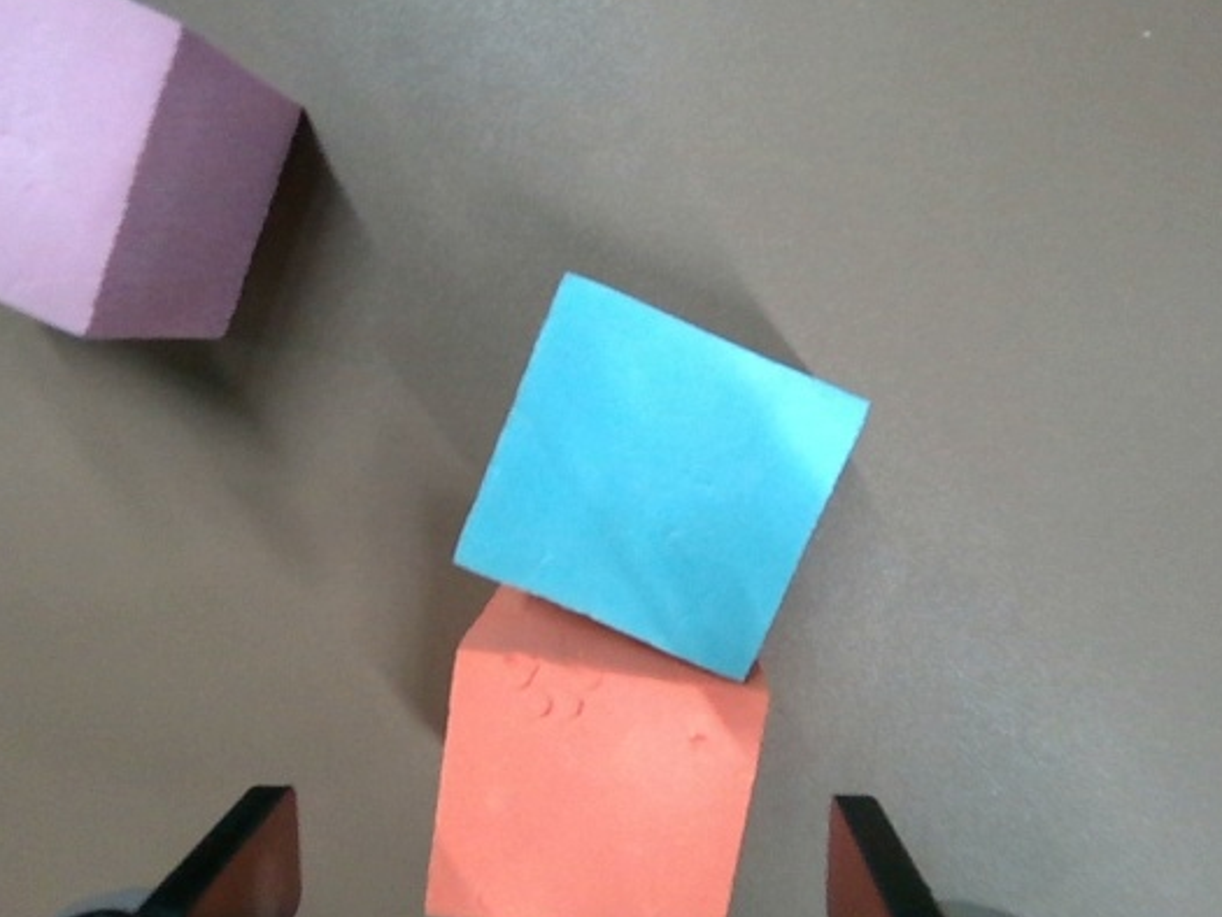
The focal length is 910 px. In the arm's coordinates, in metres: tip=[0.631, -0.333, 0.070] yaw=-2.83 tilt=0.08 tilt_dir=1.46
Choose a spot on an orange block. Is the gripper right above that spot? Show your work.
Orange block: at (601, 759)
Going straight down, the gripper lands at: (572, 799)
Gap right in the image ≈ 0.006 m
Gap up in the image ≈ 0.009 m
Image right, in the arm's axes = (cos(yaw), sin(yaw)) = (cos(-2.83), sin(-2.83)) = (-0.952, -0.307)
Image up, in the arm's axes = (-sin(yaw), cos(yaw)) = (0.307, -0.952)
Move = gap right * image right + gap up * image up = 0.006 * (-0.952, -0.307) + 0.009 * (0.307, -0.952) = (-0.003, -0.010) m
Target = tip + move = (0.631, -0.333) + (-0.003, -0.010) = (0.628, -0.343) m
Length of the move = sqrt((-0.003)^2 + (-0.010)^2) = 0.010 m
Lined up (within 0.02 m)? 0.010 < 0.02, so yes
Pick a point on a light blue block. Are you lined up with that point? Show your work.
Light blue block: at (664, 473)
Going straight down, the gripper lands at: (572, 799)
Gap right in the image ≈ 0.019 m
Gap up in the image ≈ 0.065 m
Image right, in the arm's axes = (cos(yaw), sin(yaw)) = (cos(-2.83), sin(-2.83)) = (-0.952, -0.307)
Image up, in the arm's axes = (-sin(yaw), cos(yaw)) = (0.307, -0.952)
Move = gap right * image right + gap up * image up = 0.019 * (-0.952, -0.307) + 0.065 * (0.307, -0.952) = (0.002, -0.068) m
Target = tip + move = (0.631, -0.333) + (0.002, -0.068) = (0.633, -0.401) m
Length of the move = sqrt(0.002^2 + (-0.068)^2) = 0.068 m
Lined up (within 0.02 m)? 0.068 >= 0.02, so no
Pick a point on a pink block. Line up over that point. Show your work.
Pink block: at (73, 159)
Going straight down, the gripper lands at: (572, 799)
Gap right in the image ≈ -0.088 m
Gap up in the image ≈ 0.125 m
Image right, in the arm's axes = (cos(yaw), sin(yaw)) = (cos(-2.83), sin(-2.83)) = (-0.952, -0.307)
Image up, in the arm's axes = (-sin(yaw), cos(yaw)) = (0.307, -0.952)
Move = gap right * image right + gap up * image up = -0.088 * (-0.952, -0.307) + 0.125 * (0.307, -0.952) = (0.122, -0.092) m
Target = tip + move = (0.631, -0.333) + (0.122, -0.092) = (0.753, -0.425) m
Length of the move = sqrt(0.122^2 + (-0.092)^2) = 0.153 m
Lined up already (within 0.02 m)? 0.153 >= 0.02, so no
